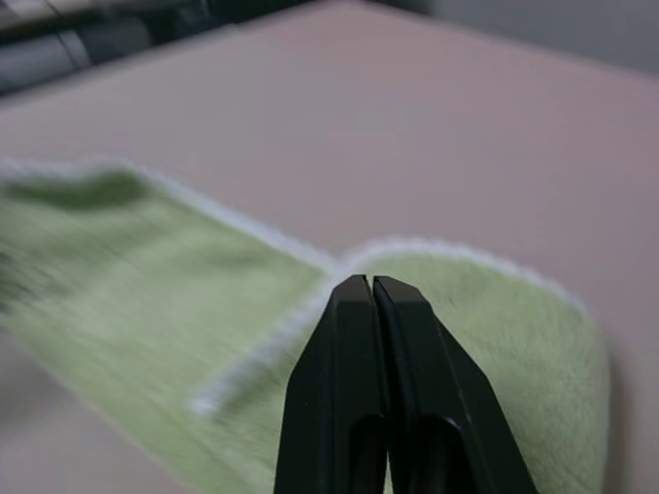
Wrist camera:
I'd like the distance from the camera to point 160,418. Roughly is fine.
Approx. 17 centimetres

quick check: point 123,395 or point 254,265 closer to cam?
Point 123,395

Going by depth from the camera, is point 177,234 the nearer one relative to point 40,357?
No

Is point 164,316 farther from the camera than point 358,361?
Yes

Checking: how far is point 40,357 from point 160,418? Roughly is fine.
Approx. 8 centimetres

